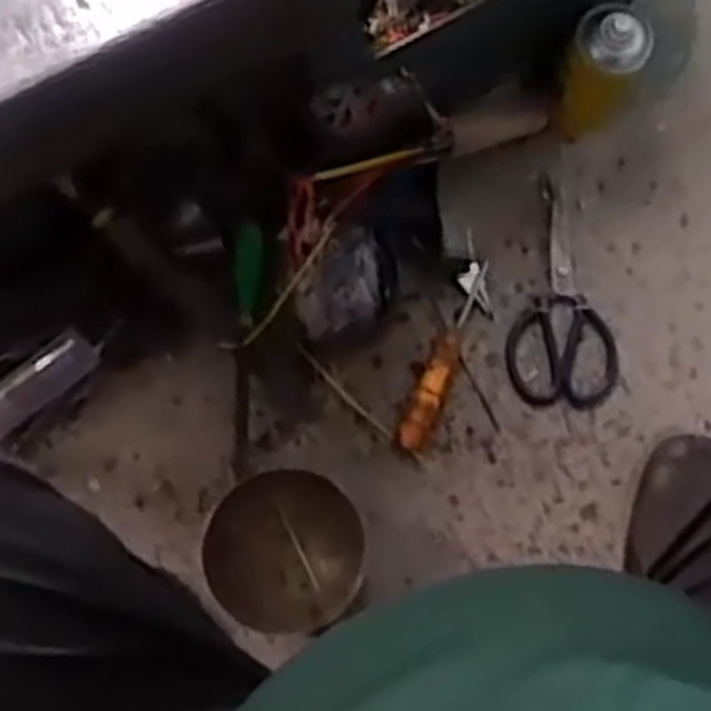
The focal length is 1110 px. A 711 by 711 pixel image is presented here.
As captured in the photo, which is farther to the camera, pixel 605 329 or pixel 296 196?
pixel 605 329

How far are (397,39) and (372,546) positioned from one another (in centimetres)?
44.2

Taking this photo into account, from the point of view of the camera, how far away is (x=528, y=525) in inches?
38.93

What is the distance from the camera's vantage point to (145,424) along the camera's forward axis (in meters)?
0.994

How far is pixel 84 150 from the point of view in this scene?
89.3cm

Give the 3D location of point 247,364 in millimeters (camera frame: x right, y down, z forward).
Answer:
(-96, 8, 988)

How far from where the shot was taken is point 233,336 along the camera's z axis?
967mm

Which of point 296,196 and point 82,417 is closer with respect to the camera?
point 296,196

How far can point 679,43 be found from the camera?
103.5 cm

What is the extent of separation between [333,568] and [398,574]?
5.8 centimetres

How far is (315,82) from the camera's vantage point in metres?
0.786

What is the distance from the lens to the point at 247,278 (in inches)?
37.87

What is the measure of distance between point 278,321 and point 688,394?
0.378 m

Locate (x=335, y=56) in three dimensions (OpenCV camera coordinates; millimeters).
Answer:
(-14, -209, 767)

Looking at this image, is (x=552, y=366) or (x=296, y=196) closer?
(x=296, y=196)

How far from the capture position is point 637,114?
1.040 m

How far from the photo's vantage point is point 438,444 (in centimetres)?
99.8

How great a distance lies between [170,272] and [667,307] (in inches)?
18.00

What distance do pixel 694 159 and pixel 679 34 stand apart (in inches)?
4.83

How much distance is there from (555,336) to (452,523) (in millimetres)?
193

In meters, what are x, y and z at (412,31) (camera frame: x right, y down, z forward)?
(0.042, -0.237, 0.803)
